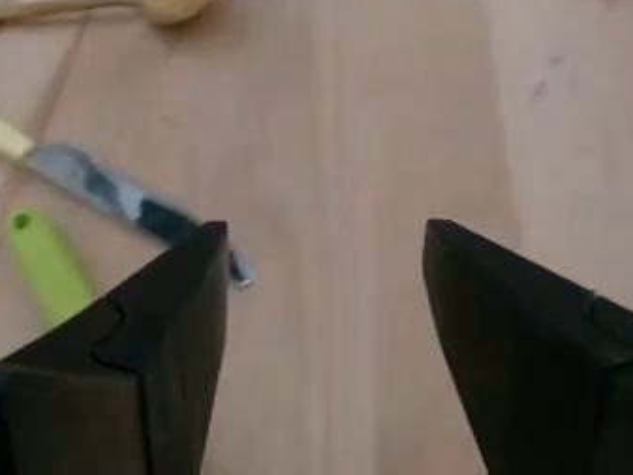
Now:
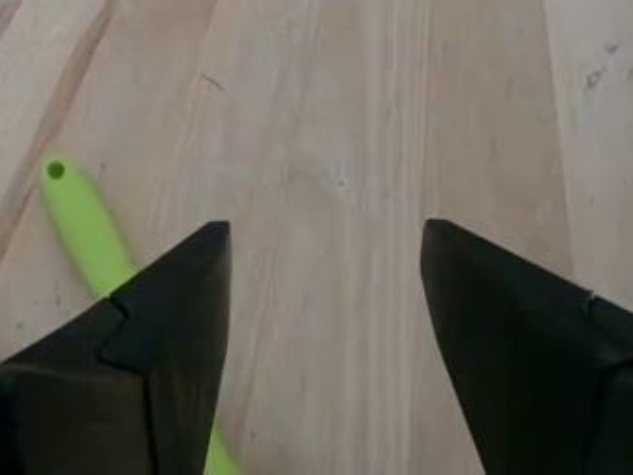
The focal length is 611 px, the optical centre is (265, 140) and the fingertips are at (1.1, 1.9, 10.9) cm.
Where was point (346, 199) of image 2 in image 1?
[304, 224]
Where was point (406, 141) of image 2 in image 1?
[360, 163]
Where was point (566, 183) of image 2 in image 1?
[515, 191]
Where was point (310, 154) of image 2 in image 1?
[269, 183]
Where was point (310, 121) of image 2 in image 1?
[268, 151]
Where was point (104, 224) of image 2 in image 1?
[69, 269]
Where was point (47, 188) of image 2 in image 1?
[14, 240]
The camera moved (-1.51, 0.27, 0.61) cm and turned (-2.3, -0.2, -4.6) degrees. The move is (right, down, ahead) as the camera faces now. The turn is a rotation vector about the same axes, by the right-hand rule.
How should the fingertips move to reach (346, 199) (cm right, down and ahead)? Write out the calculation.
Same point in image 1: (304, 224)
Lens distortion: small
With the camera's turn undone = (304, 224) rotated by (2.3, 0.2, 4.6) degrees = (300, 202)
Shift in x = 300 - 346 = -46 px
Pixels from centre = 300 - 265 = 35 px
Depth = (focal length × move right - pixels from centre × move ahead) / shift = (611 × (-1.51) - 35 × 0.61) / (-46) = (-922.61 - 21.35) / (-46) = -943.96 / (-46) = 20.5 cm
Right of the camera = (x - centre x) × depth / focal length = (346 - 265) × 20.5 / 611 = 2.7 cm
Down from the camera = (y - centre y) × depth / focal length = (199 - 140) × 20.5 / 611 = 2.0 cm
Offset = (right, down, depth) - fingertips = (2.7, 2.0, 20.5) - (1.1, 1.9, 10.9) = (1.6, 0.1, 9.6) cm
If I closed now, would that point be between the fingertips? no
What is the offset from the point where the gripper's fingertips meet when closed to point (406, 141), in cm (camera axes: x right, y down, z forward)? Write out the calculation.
Same point in image 1: (360, 163)
Lens distortion: small
With the camera's turn undone = (360, 163) rotated by (2.3, 0.2, 4.6) degrees = (361, 146)
Shift in x = 361 - 406 = -45 px
Pixels from centre = 361 - 265 = 96 px
Depth = (focal length × move right - pixels from centre × move ahead) / shift = (611 × (-1.51) - 96 × 0.61) / (-45) = (-922.61 - 58.56) / (-45) = -981.17 / (-45) = 21.8 cm
Right of the camera = (x - centre x) × depth / focal length = (406 - 265) × 21.8 / 611 = 5.0 cm
Down from the camera = (y - centre y) × depth / focal length = (141 - 140) × 21.8 / 611 = 0.0 cm
Offset = (right, down, depth) - fingertips = (5.0, 0.0, 21.8) - (1.1, 1.9, 10.9) = (3.9, -1.9, 10.9) cm
If I closed now, would that point be between the fingertips? no
